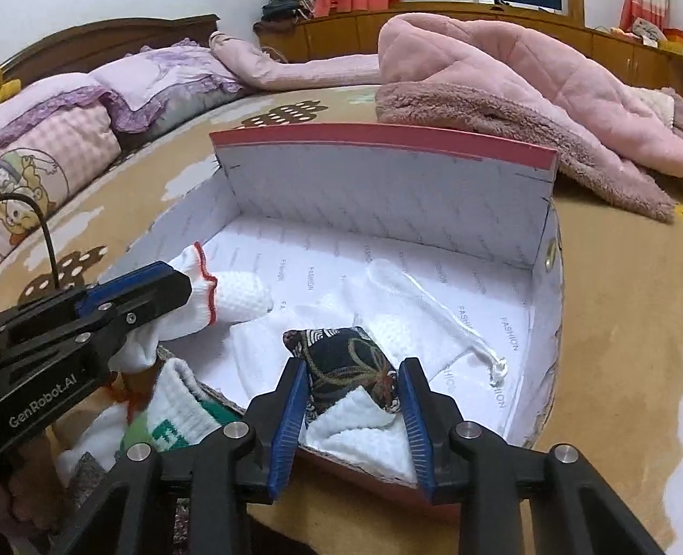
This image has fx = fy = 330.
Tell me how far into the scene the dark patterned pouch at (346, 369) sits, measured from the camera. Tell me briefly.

The depth is 4.8 inches.

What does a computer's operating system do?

It manages the computer's hardware and lets other programs run.

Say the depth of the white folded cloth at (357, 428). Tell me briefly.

About 4.1 inches from the camera.

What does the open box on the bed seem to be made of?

It seems to be made of cardboard.

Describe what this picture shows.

Black gripper jaws reach over an open box of fabric items on a bed, with pillows and a pink blanket in the background.

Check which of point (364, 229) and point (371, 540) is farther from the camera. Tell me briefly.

Point (364, 229), by depth.

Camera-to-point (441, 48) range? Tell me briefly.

Estimated at 11.5 inches.

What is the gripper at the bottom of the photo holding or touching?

A dark patterned fabric item

